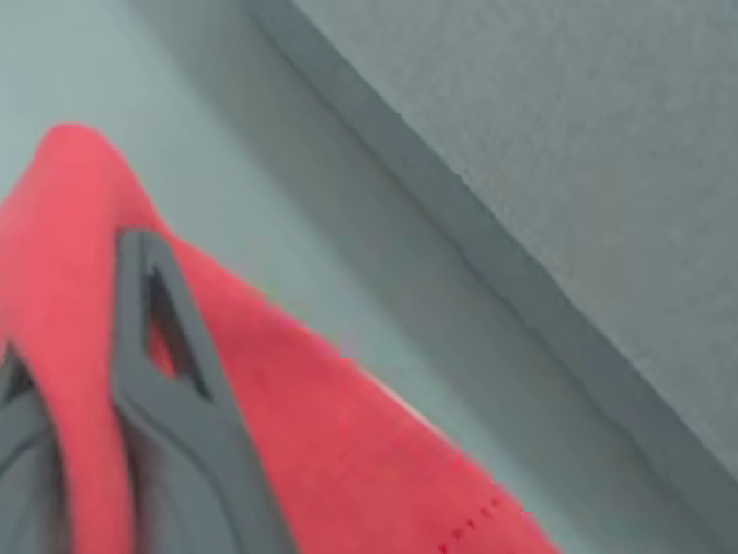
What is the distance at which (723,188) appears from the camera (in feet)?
1.290

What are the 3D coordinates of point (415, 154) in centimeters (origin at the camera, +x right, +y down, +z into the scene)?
(2.3, -6.4, 51.0)

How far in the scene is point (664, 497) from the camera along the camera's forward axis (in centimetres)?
56.4

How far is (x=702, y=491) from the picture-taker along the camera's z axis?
1.615 ft

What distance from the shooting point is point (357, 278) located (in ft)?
1.849

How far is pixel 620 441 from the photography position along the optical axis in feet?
1.869

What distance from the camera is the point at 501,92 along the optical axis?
0.438 meters

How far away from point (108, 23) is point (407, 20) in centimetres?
22.8

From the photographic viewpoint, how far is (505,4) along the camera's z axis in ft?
1.363

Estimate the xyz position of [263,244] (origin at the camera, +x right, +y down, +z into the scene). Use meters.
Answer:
(-0.060, -0.018, 0.552)

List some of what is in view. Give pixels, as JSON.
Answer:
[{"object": "shirt", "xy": [380, 535]}]

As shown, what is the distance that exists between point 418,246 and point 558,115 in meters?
0.178

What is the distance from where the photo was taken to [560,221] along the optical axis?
0.452 metres
